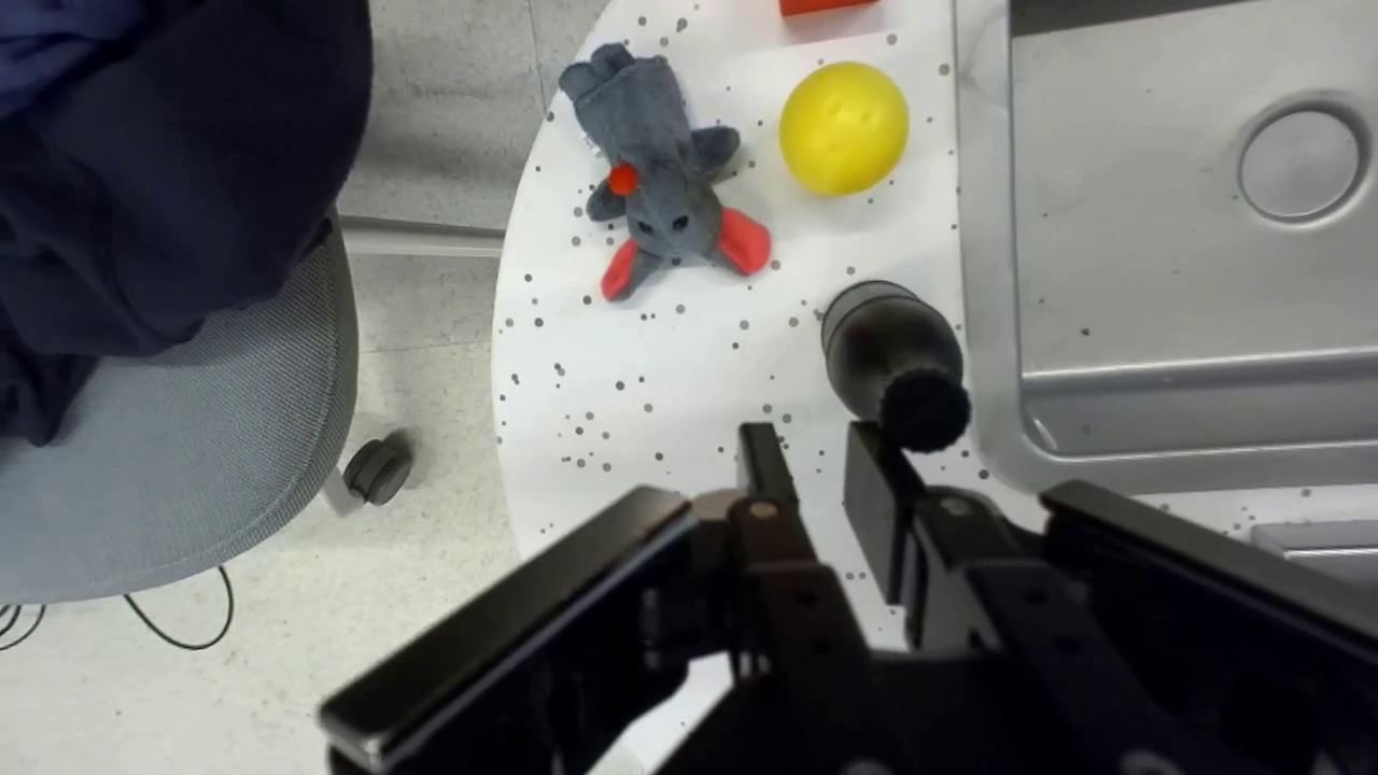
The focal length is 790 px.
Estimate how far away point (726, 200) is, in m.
0.253
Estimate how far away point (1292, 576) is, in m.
0.103
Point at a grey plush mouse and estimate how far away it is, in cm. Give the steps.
Position in the image: (668, 157)
Opposite edges: (643, 58), (684, 256)
Apparent span = √((684 - 643)² + (256 - 58)²) = 202 px
Physical span ≈ 5.8 cm
Distance = focal length × physical span / apparent span = 790 × 5.8 / 202 = 22.7 cm
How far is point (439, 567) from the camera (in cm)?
98.3
